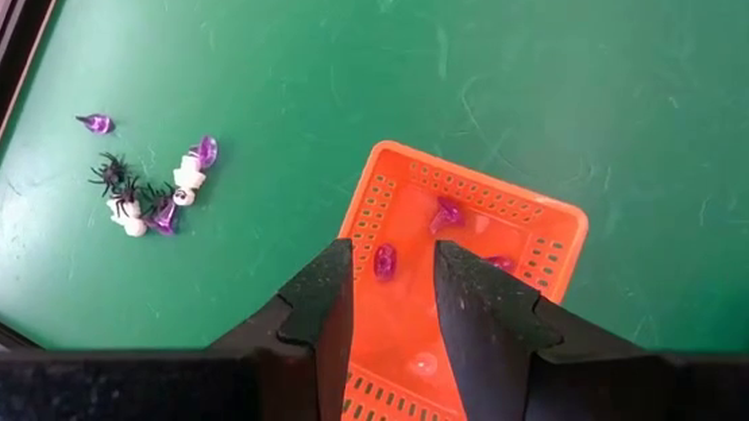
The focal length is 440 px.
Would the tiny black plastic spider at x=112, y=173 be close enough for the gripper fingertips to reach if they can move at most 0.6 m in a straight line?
Yes

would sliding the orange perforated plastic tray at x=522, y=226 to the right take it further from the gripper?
Yes

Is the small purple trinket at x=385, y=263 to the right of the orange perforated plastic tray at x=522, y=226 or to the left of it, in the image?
Left

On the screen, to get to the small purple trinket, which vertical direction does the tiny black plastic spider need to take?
Down

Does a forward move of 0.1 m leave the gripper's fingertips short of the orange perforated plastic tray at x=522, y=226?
Yes

